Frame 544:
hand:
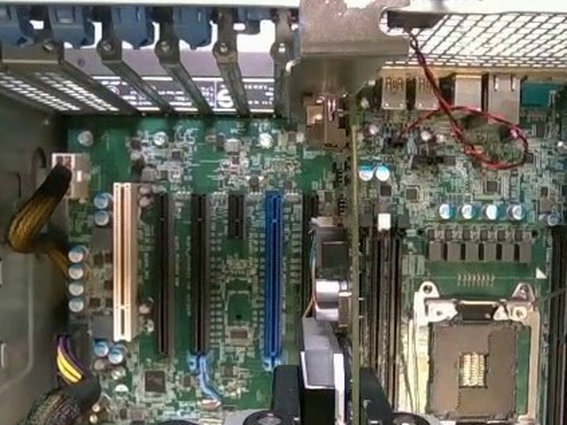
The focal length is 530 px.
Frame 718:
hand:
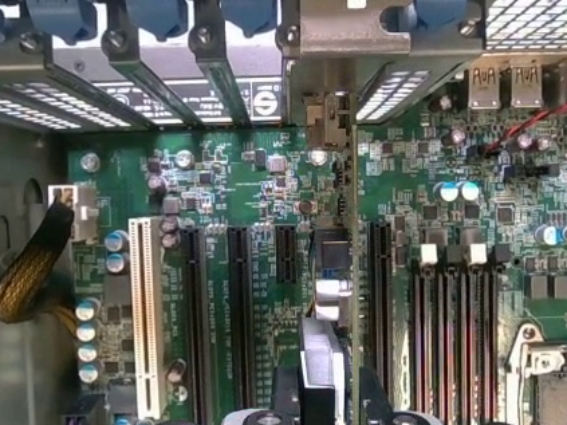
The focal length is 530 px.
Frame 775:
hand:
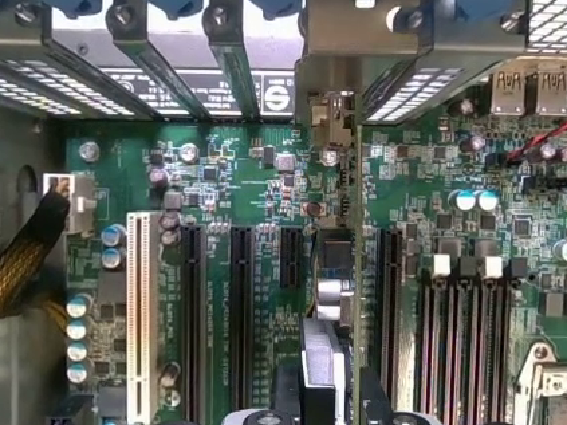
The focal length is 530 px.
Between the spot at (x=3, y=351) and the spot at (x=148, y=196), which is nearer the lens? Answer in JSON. {"result": "spot at (x=3, y=351)"}
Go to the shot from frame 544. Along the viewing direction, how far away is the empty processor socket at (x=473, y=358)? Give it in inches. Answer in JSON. {"result_in": 11.7}
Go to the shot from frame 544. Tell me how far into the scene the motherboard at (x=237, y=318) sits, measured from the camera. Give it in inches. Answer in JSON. {"result_in": 11.6}
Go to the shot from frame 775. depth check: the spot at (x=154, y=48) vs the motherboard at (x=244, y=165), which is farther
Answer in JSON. {"result": "motherboard at (x=244, y=165)"}
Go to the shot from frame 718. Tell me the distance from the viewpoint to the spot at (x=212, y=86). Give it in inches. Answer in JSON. {"result_in": 6.2}
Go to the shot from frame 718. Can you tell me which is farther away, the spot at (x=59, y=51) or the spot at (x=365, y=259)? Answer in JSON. {"result": "spot at (x=365, y=259)"}
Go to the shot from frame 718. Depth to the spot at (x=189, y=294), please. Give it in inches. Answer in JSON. {"result_in": 9.1}
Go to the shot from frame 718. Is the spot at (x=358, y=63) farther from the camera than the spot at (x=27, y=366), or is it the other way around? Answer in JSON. {"result": "spot at (x=27, y=366)"}
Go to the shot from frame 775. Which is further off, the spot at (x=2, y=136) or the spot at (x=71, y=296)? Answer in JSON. {"result": "spot at (x=71, y=296)"}
